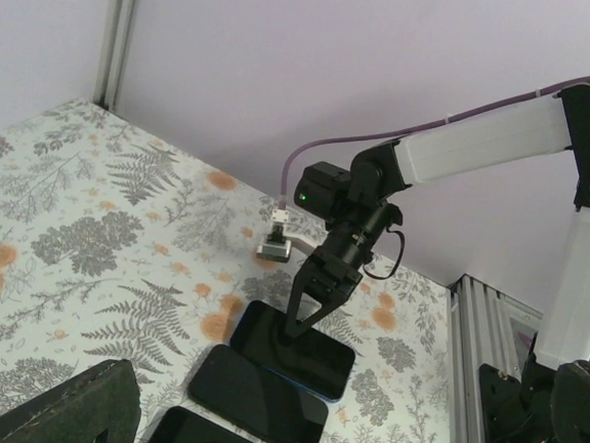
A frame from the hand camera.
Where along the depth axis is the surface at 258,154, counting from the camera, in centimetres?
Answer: Around 79.9 centimetres
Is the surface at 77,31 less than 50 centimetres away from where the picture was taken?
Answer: No
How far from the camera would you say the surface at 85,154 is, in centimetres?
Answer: Around 66.5 centimetres
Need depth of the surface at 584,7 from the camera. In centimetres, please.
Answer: Around 55.9 centimetres
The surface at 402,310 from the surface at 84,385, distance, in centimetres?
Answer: Around 64.0 centimetres
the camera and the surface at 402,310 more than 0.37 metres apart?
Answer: Yes
